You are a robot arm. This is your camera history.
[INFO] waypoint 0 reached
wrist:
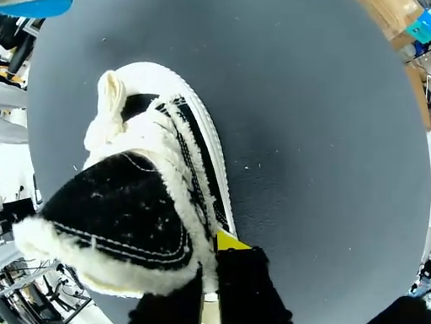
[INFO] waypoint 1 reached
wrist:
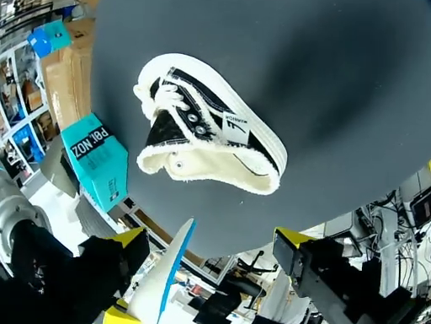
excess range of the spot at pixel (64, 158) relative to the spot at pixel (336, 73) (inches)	61.3
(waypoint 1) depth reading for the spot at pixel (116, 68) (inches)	12.6
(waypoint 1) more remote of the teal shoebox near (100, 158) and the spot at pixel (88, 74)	spot at pixel (88, 74)
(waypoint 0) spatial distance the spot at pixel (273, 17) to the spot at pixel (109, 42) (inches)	8.7
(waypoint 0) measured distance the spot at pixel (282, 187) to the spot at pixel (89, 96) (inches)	9.9
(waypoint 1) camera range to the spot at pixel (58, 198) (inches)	91.2
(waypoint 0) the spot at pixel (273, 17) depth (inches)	6.2
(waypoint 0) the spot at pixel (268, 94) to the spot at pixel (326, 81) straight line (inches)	3.0
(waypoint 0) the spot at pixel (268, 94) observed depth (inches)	6.3
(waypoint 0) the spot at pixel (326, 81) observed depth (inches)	6.1
